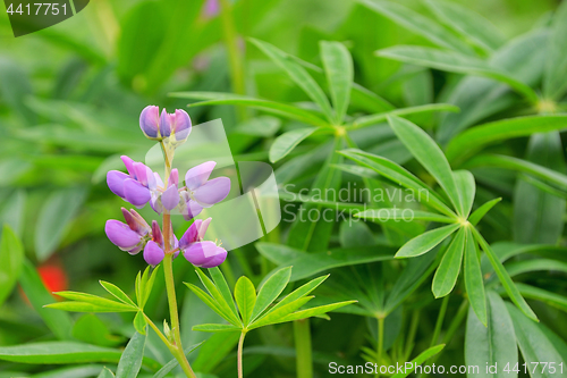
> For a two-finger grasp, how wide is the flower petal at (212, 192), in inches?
0.3 in
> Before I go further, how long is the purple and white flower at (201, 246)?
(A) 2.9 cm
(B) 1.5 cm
(B)
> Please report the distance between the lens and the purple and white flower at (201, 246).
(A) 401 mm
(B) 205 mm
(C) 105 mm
(B)
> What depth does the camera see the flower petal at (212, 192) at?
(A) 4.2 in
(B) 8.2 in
(B)
